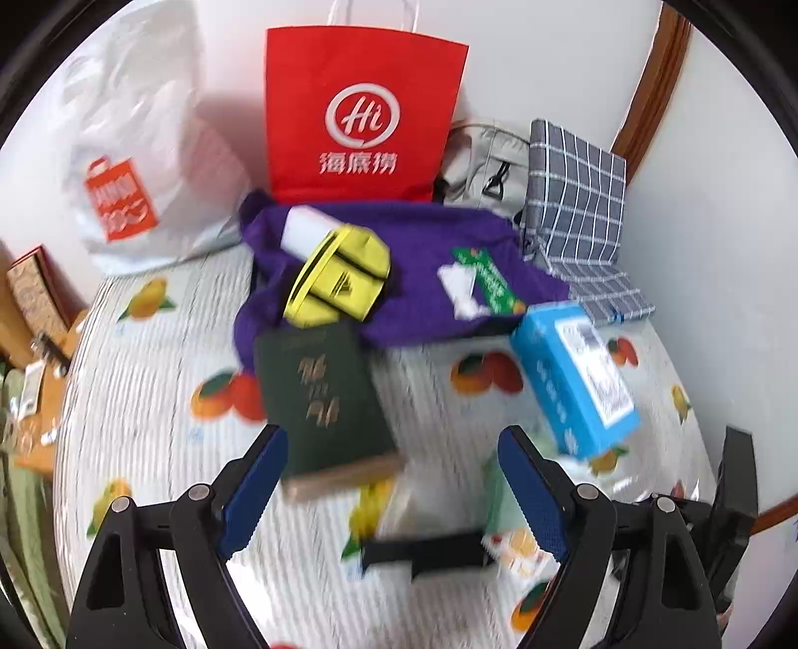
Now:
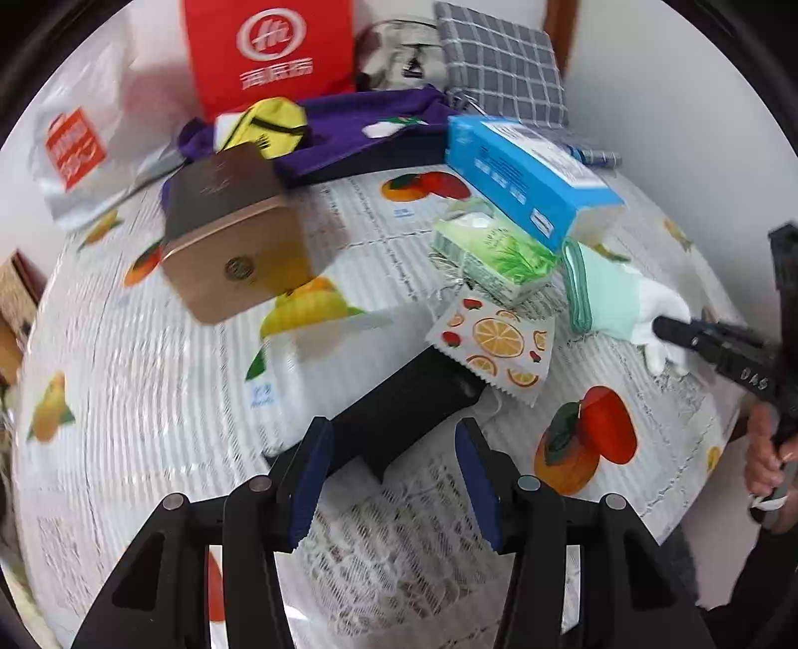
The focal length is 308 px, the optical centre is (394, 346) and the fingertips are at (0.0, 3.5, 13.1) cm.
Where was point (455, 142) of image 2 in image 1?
[526, 335]
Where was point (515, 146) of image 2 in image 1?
[575, 366]
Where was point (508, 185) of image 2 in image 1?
[557, 400]
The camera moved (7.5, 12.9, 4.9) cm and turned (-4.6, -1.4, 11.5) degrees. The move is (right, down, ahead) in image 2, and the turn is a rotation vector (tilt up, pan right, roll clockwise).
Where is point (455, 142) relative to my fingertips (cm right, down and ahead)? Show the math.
In image 1: (526, 335)
Lens distortion: too large to triangulate
Estimated depth ~ 24.0 cm
Right of the camera ~ 5.8 cm
Down from the camera ~ -19.3 cm
Offset = (right, down, depth) - fingertips = (5.8, -19.3, 24.0) - (0.0, 3.5, 13.1) = (5.8, -22.8, 10.9) cm
Would the fingertips close on that exact spot? no
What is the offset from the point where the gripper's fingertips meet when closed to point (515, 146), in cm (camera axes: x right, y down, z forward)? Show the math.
In image 1: (575, 366)
Lens distortion: too large to triangulate
Estimated depth ~ 19.9 cm
Right of the camera ~ 10.0 cm
Down from the camera ~ -16.5 cm
Offset = (right, down, depth) - fingertips = (10.0, -16.5, 19.9) - (0.0, 3.5, 13.1) = (10.0, -20.0, 6.8) cm
Would the fingertips close on that exact spot? no
